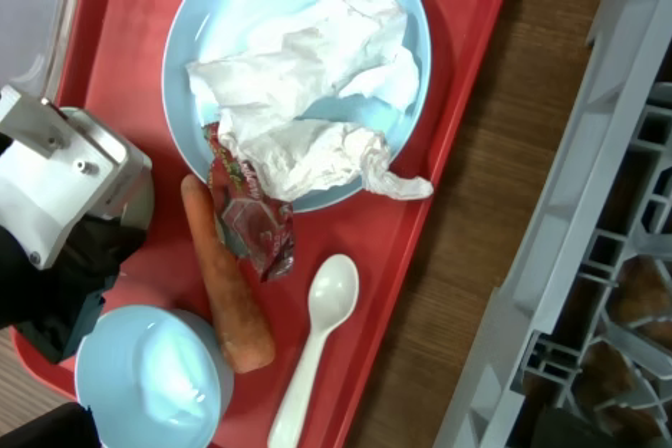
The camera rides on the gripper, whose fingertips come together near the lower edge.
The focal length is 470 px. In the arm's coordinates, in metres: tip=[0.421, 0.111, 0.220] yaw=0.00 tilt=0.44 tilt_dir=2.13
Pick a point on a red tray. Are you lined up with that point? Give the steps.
Red tray: pixel (368, 229)
Spot straight below the gripper: (393, 294)
Offset right in the picture ≈ -0.018 m
Offset up in the picture ≈ 0.042 m
Picture right, in the arm's axes = (cos(yaw), sin(yaw)) = (cos(0.00), sin(0.00)) = (1.000, 0.000)
Picture up, in the arm's axes = (-sin(yaw), cos(yaw)) = (0.000, 1.000)
Move = offset right × picture right + offset up × picture up = -0.018 × (1.000, 0.000) + 0.042 × (0.000, 1.000) = (-0.018, 0.042) m
Goal = tip + move = (0.421, 0.111) + (-0.018, 0.042) = (0.403, 0.153) m
Distance to move = √((-0.018)² + 0.042²) = 0.046 m
Lined up (within 0.02 m)? 0.046 ≥ 0.02, so no
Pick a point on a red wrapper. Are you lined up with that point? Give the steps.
Red wrapper: pixel (256, 217)
Spot straight below the gripper: (393, 294)
Offset right in the picture ≈ -0.087 m
Offset up in the picture ≈ 0.049 m
Picture right, in the arm's axes = (cos(yaw), sin(yaw)) = (cos(0.00), sin(0.00)) = (1.000, 0.000)
Picture up, in the arm's axes = (-sin(yaw), cos(yaw)) = (0.000, 1.000)
Move = offset right × picture right + offset up × picture up = -0.087 × (1.000, 0.000) + 0.049 × (0.000, 1.000) = (-0.087, 0.049) m
Goal = tip + move = (0.421, 0.111) + (-0.087, 0.049) = (0.334, 0.160) m
Distance to move = √((-0.087)² + 0.049²) = 0.100 m
Lined up (within 0.02 m)? 0.100 ≥ 0.02, so no
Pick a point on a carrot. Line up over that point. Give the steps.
Carrot: pixel (240, 323)
Spot straight below the gripper: (393, 294)
Offset right in the picture ≈ -0.100 m
Offset up in the picture ≈ -0.022 m
Picture right, in the arm's axes = (cos(yaw), sin(yaw)) = (cos(0.00), sin(0.00)) = (1.000, 0.000)
Picture up, in the arm's axes = (-sin(yaw), cos(yaw)) = (0.000, 1.000)
Move = offset right × picture right + offset up × picture up = -0.100 × (1.000, 0.000) + (-0.022) × (0.000, 1.000) = (-0.100, -0.022) m
Goal = tip + move = (0.421, 0.111) + (-0.100, -0.022) = (0.321, 0.089) m
Distance to move = √((-0.100)² + (-0.022)²) = 0.102 m
Lined up before moving (within 0.02 m)? 0.102 ≥ 0.02, so no
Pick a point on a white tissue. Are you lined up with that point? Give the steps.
White tissue: pixel (323, 52)
Spot straight below the gripper: (393, 294)
Offset right in the picture ≈ -0.041 m
Offset up in the picture ≈ 0.146 m
Picture right, in the arm's axes = (cos(yaw), sin(yaw)) = (cos(0.00), sin(0.00)) = (1.000, 0.000)
Picture up, in the arm's axes = (-sin(yaw), cos(yaw)) = (0.000, 1.000)
Move = offset right × picture right + offset up × picture up = -0.041 × (1.000, 0.000) + 0.146 × (0.000, 1.000) = (-0.041, 0.146) m
Goal = tip + move = (0.421, 0.111) + (-0.041, 0.146) = (0.380, 0.257) m
Distance to move = √((-0.041)² + 0.146²) = 0.152 m
Lined up (within 0.02 m)? 0.152 ≥ 0.02, so no
